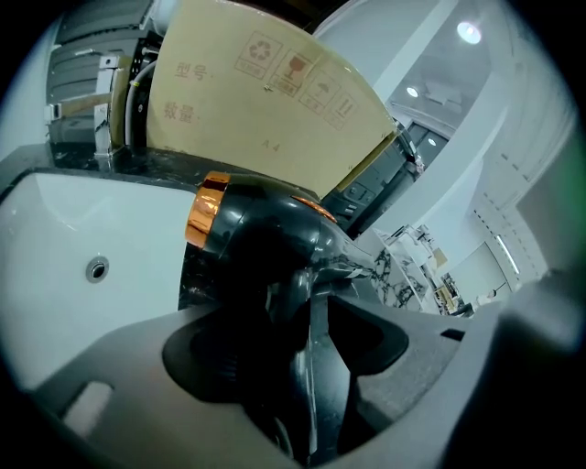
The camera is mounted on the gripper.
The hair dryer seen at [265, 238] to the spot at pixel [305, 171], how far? approx. 30.5 cm
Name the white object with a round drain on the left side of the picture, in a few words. A sink basin
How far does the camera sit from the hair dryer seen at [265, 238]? approx. 8.7 cm
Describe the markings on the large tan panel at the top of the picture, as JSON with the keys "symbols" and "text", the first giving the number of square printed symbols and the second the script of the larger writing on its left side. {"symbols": 4, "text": "Chinese characters"}
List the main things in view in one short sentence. There is a black hair dryer with copper-coloured trim held in a gripper, a white sink with a faucet, a cardboard box, a dark countertop and a white ceiling with lights.
